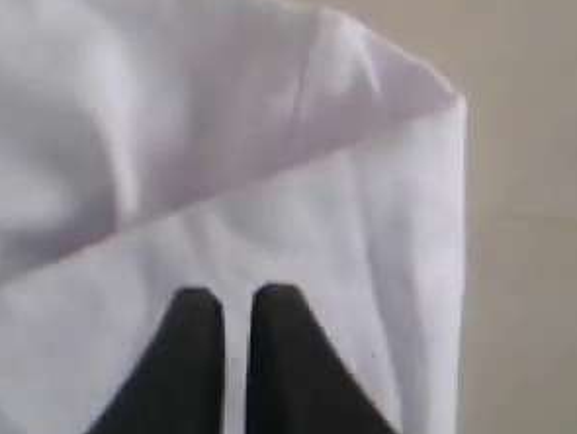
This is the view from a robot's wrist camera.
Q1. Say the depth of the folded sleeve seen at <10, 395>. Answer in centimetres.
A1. 17

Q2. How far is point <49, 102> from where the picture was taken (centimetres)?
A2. 17

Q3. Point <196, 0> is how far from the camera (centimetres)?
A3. 16

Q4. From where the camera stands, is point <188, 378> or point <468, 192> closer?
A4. point <188, 378>

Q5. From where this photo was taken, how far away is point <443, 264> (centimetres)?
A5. 16

